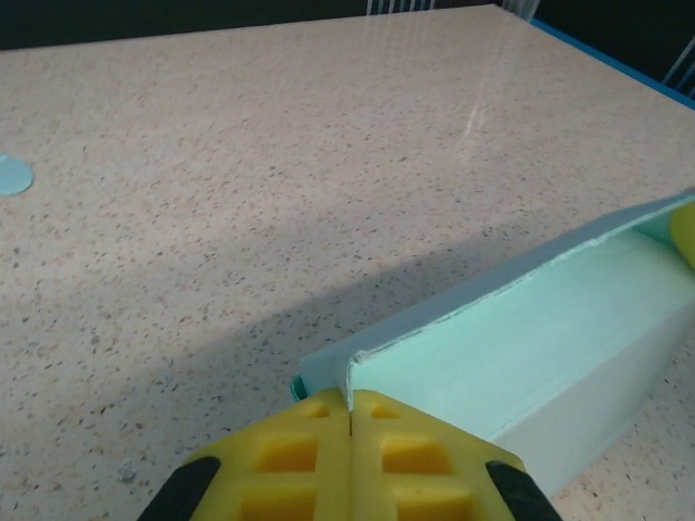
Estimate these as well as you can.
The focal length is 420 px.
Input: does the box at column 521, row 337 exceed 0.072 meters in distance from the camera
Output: yes
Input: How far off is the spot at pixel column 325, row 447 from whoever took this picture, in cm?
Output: Maybe 7 centimeters.
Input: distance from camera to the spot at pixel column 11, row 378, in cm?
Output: Roughly 20 centimeters from the viewpoint.
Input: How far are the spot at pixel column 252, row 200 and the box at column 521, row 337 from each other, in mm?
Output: I'd say 221 millimeters.
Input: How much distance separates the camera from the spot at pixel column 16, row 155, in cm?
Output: Depth: 30 centimeters.
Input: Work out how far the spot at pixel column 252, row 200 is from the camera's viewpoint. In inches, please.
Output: Its depth is about 12 inches.
